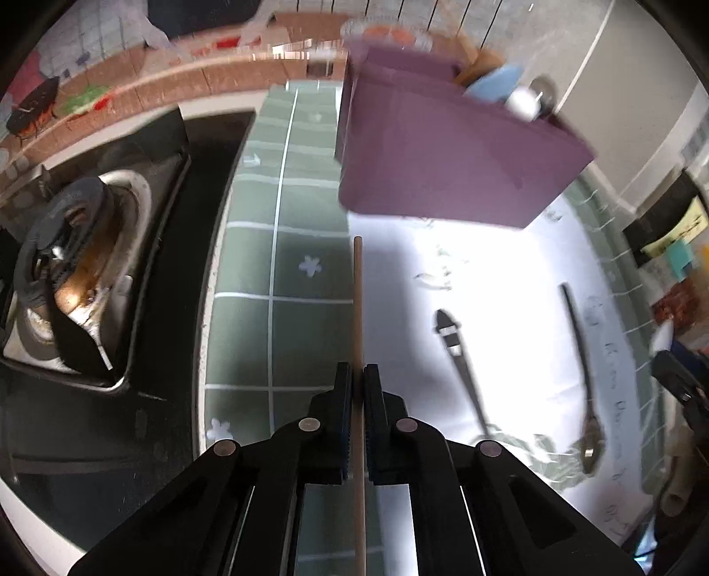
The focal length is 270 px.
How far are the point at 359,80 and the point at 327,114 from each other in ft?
0.59

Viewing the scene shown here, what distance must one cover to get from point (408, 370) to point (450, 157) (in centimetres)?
12.4

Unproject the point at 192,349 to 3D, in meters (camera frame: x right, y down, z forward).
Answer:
(-0.086, 0.026, 0.124)

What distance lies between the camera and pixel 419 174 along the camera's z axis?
0.15 m

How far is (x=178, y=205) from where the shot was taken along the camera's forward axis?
160mm

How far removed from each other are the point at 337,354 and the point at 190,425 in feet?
0.28

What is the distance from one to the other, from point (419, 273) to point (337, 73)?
290mm

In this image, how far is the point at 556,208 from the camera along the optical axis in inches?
9.76

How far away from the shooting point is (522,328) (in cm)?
16.7

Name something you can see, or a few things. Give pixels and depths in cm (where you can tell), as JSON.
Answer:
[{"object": "purple utensil bin", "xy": [443, 169], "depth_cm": 14.6}, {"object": "wooden chopstick", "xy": [358, 301], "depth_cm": 14.5}, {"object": "gas stove", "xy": [75, 275]}]

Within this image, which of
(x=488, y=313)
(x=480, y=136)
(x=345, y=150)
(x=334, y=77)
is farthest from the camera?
(x=334, y=77)

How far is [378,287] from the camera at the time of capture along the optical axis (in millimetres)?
162

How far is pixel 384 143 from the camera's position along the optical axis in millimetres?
127

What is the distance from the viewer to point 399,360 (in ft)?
0.47

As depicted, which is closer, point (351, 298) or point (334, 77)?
point (351, 298)

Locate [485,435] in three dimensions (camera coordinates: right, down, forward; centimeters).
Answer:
(7.5, 7.9, 13.1)

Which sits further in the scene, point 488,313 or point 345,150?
point 488,313

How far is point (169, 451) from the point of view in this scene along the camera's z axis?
98 mm
